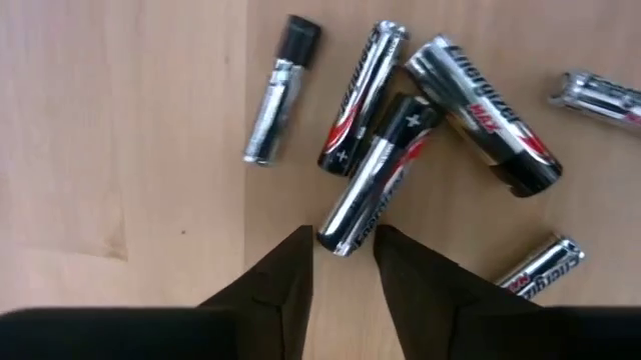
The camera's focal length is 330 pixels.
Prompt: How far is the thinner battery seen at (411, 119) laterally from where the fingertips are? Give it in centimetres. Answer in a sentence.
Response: The left-right offset of the thinner battery seen at (411, 119) with respect to the end effector is 1.2 centimetres to the right.

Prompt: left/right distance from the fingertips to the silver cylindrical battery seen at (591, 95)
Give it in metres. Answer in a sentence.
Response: Taken left-right from the claw, the silver cylindrical battery seen at (591, 95) is located 0.052 metres to the right.

